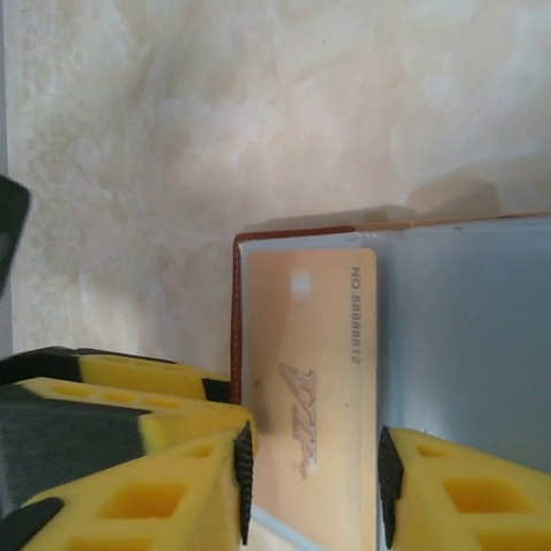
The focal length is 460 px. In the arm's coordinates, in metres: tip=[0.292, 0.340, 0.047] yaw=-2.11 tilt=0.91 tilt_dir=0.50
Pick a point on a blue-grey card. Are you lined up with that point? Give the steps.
Blue-grey card: at (534, 377)
Going straight down, the gripper lands at: (412, 413)
Offset right in the image ≈ 0.030 m
Offset up in the image ≈ 0.014 m
Image right, in the arm's axes = (cos(yaw), sin(yaw)) = (cos(-2.11), sin(-2.11)) = (-0.513, -0.858)
Image up, in the arm's axes = (-sin(yaw), cos(yaw)) = (0.858, -0.513)
Move = offset right * image right + offset up * image up = 0.030 * (-0.513, -0.858) + 0.014 * (0.858, -0.513) = (-0.003, -0.033) m
New position = tip + move = (0.292, 0.340) + (-0.003, -0.033) = (0.289, 0.307) m
Distance to move = sqrt((-0.003)^2 + (-0.033)^2) = 0.033 m
Lined up (within 0.02 m)? 0.033 >= 0.02, so no
